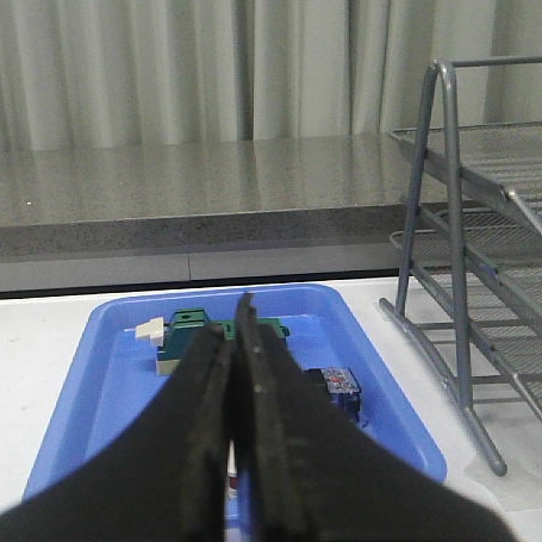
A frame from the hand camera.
Tell me whether the jaws would still fall short of the blue plastic tray located at (x=106, y=375) once pushed 21 cm along their axis.
Answer:
yes
Which way should the end effector shift to line up with the blue plastic tray located at (x=106, y=375), left or right?
Answer:
left
